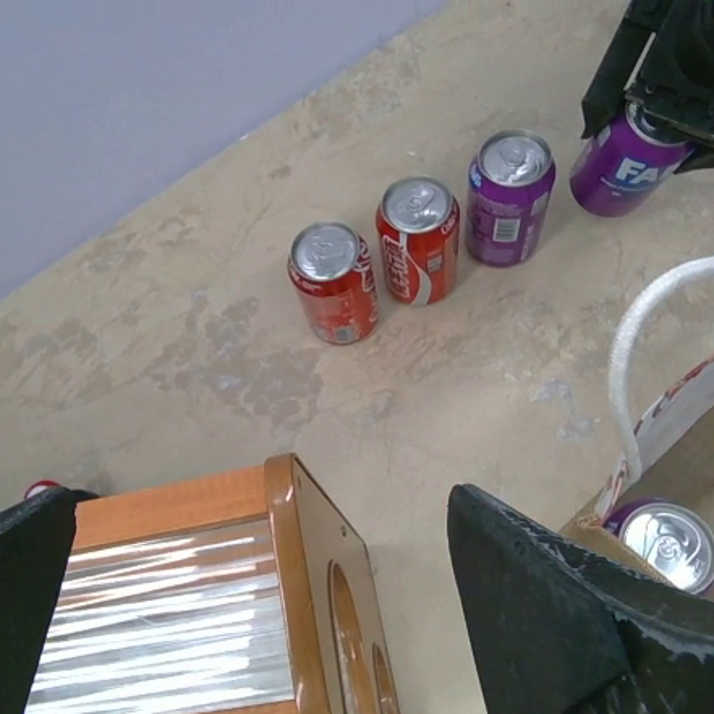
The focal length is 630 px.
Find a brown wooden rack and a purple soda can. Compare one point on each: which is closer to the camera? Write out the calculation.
Brown wooden rack: pixel (174, 502), depth ≈ 24.7 cm
Purple soda can: pixel (510, 196), depth ≈ 47.4 cm
Compare the depths: 24.7 < 47.4
Answer: brown wooden rack
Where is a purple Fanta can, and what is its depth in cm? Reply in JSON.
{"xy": [619, 162], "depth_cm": 45.1}
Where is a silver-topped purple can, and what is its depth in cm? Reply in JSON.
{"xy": [667, 543], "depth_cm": 36.6}
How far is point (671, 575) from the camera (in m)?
0.361
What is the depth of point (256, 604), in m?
0.231
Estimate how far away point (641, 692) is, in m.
0.062
